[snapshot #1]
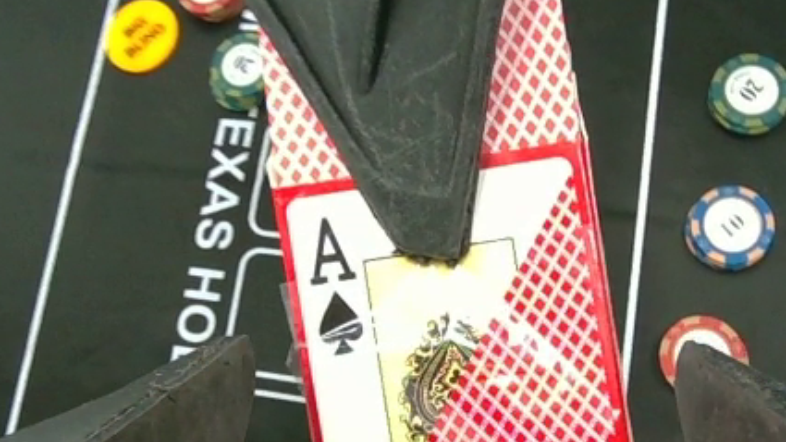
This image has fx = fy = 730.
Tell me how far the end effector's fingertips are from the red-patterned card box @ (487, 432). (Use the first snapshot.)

About 0.016 m.

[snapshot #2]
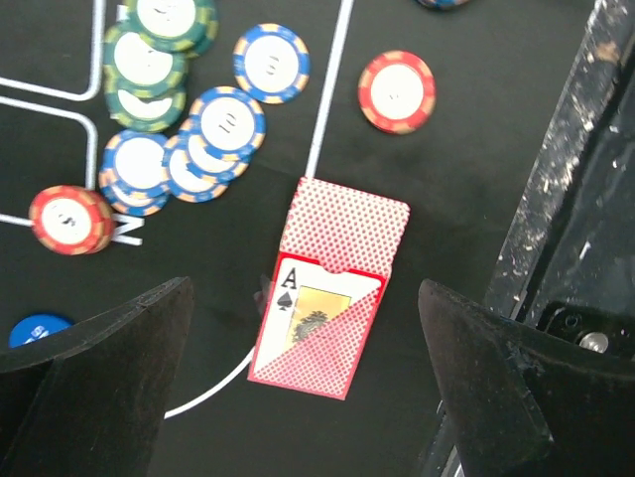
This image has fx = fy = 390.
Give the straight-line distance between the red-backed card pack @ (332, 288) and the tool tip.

About 0.081 m.

